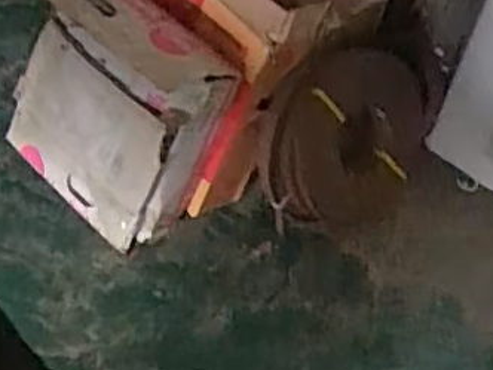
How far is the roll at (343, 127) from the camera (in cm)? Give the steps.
Opposite edges: (342, 48), (342, 229)
Physical size: about 38.3 cm
Size in pixels = 229 - 48 = 181 px
Focal length: about 860 px
Distance = focal length * physical size / size in pixels = 860 * 38.3 / 181 = 182.0 cm
